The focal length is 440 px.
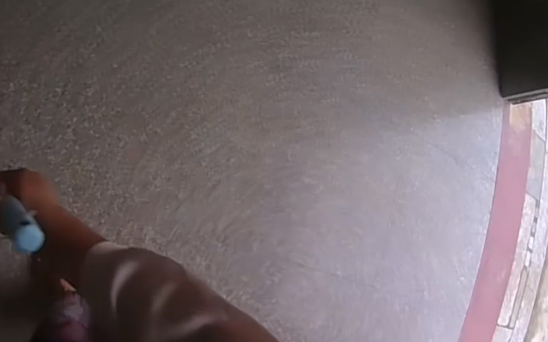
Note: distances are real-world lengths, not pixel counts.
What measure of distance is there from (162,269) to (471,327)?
1.916m

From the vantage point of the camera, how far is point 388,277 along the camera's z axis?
5.210 feet

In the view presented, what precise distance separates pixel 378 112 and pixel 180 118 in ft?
2.465

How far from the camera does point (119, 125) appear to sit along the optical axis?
1.228m

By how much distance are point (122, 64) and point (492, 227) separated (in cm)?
172.3

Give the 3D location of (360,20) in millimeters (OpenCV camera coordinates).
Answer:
(363, -584, 1615)

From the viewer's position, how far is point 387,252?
62.42 inches

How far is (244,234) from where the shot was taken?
135.3cm

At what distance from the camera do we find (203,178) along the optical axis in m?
1.312

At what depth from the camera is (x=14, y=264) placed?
1.063m

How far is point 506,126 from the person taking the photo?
6.501 ft

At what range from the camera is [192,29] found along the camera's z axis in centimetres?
134.7

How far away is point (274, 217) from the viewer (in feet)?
4.593

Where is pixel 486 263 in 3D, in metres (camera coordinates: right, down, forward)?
(1.033, 0.393, 1.864)

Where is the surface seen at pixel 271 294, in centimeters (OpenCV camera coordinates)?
(-0.2, 39.8, 138.1)
